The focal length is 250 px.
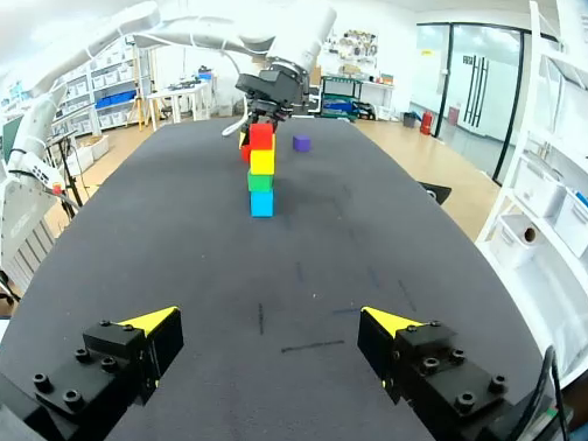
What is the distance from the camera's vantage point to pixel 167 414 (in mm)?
128

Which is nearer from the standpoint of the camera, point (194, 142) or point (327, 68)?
point (194, 142)

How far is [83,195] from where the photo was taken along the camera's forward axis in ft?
5.727

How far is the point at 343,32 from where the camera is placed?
141.19 inches

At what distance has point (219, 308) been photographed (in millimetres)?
223

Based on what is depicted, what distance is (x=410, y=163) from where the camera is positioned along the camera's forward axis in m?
2.705

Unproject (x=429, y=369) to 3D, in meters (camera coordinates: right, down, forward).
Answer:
(0.040, 0.043, 0.054)

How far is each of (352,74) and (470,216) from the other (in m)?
3.566

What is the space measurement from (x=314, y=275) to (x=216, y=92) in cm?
437.7

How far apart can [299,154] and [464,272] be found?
412 mm

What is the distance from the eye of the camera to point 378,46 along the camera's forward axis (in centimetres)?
377.3

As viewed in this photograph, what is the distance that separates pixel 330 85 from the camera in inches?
157.32

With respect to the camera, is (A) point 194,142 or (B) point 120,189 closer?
(B) point 120,189

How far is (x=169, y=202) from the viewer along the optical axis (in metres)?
0.365

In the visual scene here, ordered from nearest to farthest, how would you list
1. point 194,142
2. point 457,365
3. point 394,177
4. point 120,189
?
point 457,365, point 120,189, point 394,177, point 194,142

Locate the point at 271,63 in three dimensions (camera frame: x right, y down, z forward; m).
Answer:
(-0.039, -0.300, 0.402)

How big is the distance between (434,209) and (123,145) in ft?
12.515

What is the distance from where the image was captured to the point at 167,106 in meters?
3.494

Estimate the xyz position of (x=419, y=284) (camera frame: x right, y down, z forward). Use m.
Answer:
(0.151, 0.075, 0.263)

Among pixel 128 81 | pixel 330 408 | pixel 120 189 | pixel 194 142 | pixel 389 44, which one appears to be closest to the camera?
pixel 330 408

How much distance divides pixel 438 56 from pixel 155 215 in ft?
17.231

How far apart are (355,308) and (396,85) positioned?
5397 millimetres
